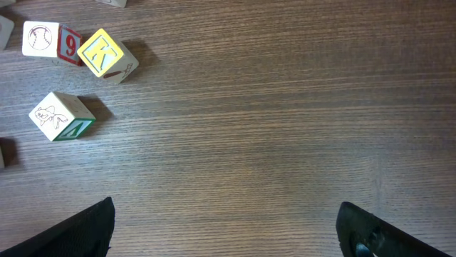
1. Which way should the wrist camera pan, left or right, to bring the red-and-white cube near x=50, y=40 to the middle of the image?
left
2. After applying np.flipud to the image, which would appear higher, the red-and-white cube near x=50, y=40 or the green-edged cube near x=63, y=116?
the green-edged cube
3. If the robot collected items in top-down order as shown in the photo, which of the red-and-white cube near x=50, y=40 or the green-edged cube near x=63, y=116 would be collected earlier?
the red-and-white cube
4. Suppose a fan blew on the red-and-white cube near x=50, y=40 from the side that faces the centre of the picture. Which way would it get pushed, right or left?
left
